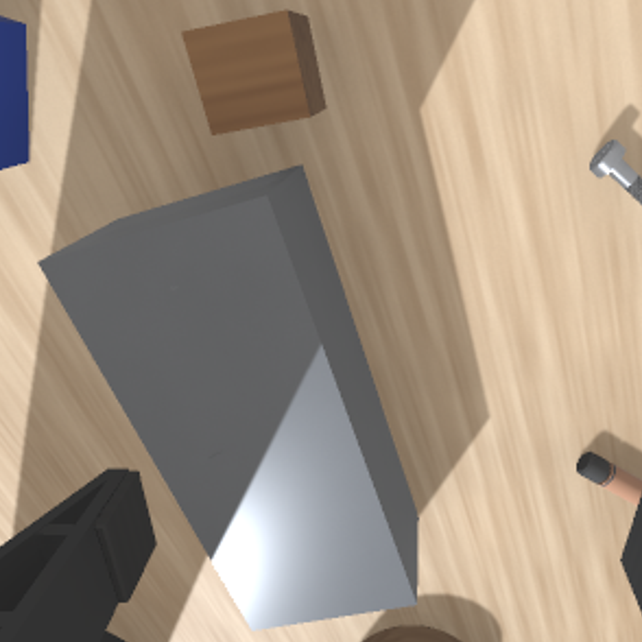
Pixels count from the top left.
What depth does the camera see the bolt seen at (x=625, y=175) at? [cm]
Answer:
The bolt seen at (x=625, y=175) appears at a camera distance of 16.0 centimetres.
Is the block seen at (x=252, y=396) nearer than 30 centimetres to the camera or not? Return a boolean.
Answer:
True
Say the depth of the spot at pixel (x=603, y=477). [cm]
Answer:
The distance from the camera to the spot at pixel (x=603, y=477) is 19.3 centimetres.
Determine the additional camera distance of the spot at pixel (x=180, y=542) over the spot at pixel (x=280, y=595). [cm]
Answer:
Along the optical axis, the spot at pixel (x=180, y=542) is offset behind the spot at pixel (x=280, y=595) by 5.6 centimetres.
At what distance from the camera does the spot at pixel (x=193, y=326) appear? [cm]
Answer:
In camera coordinates, the spot at pixel (x=193, y=326) has a depth of 15.6 centimetres.
